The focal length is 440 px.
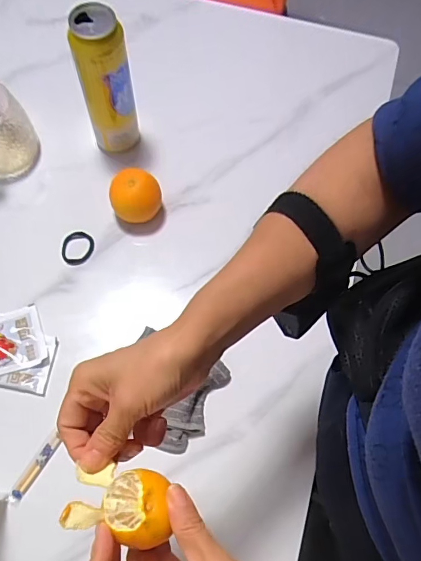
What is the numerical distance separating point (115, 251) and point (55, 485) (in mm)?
325

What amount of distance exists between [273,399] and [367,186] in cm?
30.6

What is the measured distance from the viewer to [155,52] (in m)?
0.88

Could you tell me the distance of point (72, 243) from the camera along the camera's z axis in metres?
0.65

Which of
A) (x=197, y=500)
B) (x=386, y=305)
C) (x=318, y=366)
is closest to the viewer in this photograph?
(x=386, y=305)

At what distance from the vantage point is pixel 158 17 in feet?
2.82

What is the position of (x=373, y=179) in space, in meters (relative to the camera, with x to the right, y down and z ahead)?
(0.110, -0.060, 0.327)

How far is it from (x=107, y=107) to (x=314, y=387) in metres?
0.45

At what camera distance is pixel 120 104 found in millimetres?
660

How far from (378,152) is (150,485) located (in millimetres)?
264

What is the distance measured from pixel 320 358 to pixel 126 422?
1.152 feet

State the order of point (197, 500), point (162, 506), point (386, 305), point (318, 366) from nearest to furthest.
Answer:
1. point (162, 506)
2. point (386, 305)
3. point (197, 500)
4. point (318, 366)

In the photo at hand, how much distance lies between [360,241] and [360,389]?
0.388ft

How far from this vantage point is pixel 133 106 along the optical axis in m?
0.67

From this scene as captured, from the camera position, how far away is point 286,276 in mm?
317

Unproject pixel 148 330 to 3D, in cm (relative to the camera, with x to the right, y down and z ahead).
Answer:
(-8.2, 7.4, 58.9)

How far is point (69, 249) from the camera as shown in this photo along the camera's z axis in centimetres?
64.2

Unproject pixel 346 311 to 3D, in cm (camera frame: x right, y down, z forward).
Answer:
(11.9, 3.3, 39.2)

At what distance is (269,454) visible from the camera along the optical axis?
0.51m

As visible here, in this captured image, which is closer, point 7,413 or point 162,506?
point 162,506

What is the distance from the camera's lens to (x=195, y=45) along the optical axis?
0.88 m

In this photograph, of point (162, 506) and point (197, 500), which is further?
point (197, 500)
